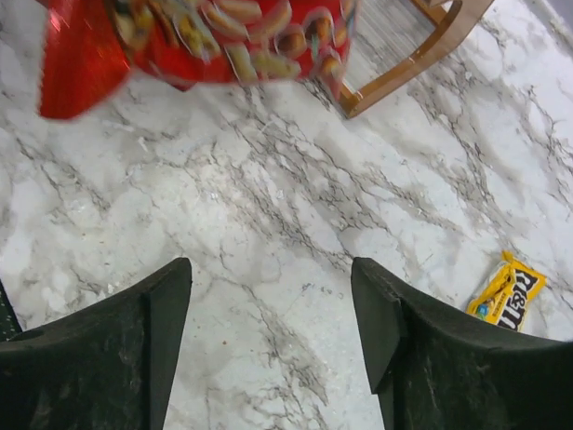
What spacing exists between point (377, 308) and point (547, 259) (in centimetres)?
38.5

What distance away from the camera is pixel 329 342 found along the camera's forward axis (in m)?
0.353

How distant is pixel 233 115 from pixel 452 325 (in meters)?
0.369

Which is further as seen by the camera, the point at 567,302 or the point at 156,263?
the point at 567,302

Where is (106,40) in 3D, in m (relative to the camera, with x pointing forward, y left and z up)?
(0.112, 0.056, 0.054)

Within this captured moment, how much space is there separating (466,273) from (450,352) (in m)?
0.360

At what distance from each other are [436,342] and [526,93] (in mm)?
498

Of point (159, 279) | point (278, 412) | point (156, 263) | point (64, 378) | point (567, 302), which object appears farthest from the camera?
point (567, 302)

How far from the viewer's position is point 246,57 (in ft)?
0.425

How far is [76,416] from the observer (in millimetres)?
67

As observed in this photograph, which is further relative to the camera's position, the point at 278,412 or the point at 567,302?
the point at 567,302

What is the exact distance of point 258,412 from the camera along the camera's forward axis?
332 millimetres

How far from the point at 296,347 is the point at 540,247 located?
29.0 cm

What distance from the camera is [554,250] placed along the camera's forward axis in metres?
0.398

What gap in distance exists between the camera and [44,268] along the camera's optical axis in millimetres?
350

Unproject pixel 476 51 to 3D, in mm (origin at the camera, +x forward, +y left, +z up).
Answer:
(460, -241, 207)

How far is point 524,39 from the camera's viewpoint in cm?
47.2

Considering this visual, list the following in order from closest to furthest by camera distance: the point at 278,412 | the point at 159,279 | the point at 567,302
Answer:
1. the point at 159,279
2. the point at 278,412
3. the point at 567,302

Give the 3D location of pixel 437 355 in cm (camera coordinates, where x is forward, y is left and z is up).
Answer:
(6.8, -2.9, -2.6)

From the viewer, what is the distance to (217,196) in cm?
38.3

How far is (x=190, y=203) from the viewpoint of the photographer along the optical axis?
1.242 feet

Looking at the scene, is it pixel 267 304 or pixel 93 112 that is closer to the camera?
pixel 267 304

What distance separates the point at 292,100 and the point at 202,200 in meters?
0.155
